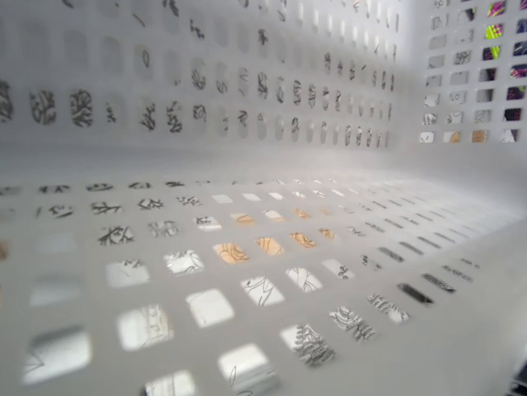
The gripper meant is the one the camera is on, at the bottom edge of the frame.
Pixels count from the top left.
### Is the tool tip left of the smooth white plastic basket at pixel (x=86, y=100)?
No.

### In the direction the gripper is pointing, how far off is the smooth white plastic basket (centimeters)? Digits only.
3.7

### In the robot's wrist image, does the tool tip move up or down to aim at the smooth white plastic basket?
up

